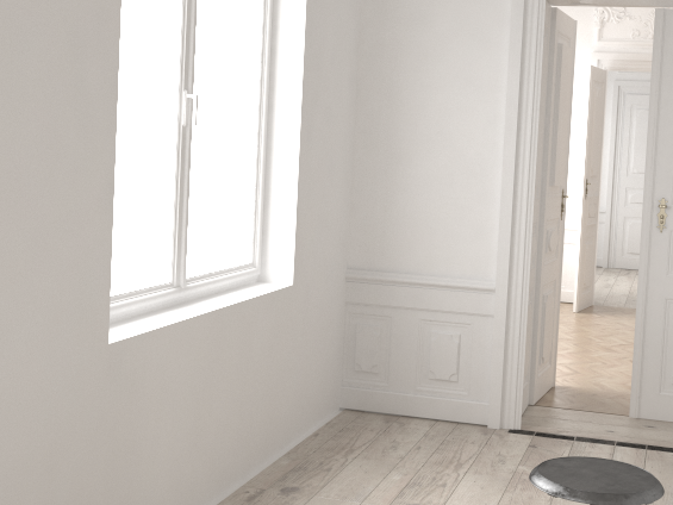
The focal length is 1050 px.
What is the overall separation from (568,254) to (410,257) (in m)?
5.24

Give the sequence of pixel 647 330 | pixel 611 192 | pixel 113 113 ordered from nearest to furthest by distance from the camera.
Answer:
pixel 113 113 < pixel 647 330 < pixel 611 192

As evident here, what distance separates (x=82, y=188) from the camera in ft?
11.0

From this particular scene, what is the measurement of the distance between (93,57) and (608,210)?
39.1 ft

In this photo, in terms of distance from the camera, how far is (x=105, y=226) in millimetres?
3502

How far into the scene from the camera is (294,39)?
202 inches

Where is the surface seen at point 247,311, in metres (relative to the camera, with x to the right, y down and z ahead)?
(-0.39, 0.26, 4.71)

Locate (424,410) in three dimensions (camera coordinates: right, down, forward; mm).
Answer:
(501, 891, 5987)

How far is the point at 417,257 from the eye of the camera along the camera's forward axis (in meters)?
5.95

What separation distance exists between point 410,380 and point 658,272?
158 centimetres

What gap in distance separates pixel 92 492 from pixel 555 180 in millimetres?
3768

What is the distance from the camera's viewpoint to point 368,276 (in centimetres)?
600

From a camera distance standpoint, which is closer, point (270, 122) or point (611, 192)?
point (270, 122)

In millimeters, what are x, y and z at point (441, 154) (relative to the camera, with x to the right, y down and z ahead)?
(588, -551, 5855)

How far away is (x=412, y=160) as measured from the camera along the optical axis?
5.91m

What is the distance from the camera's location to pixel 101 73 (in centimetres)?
340

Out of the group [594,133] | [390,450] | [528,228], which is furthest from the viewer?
[594,133]

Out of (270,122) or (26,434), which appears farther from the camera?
(270,122)

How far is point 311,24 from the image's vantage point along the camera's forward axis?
5.19 m

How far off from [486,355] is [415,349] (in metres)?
0.41

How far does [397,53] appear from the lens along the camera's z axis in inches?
232

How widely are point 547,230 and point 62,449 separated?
12.5 feet

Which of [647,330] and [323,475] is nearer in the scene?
[323,475]
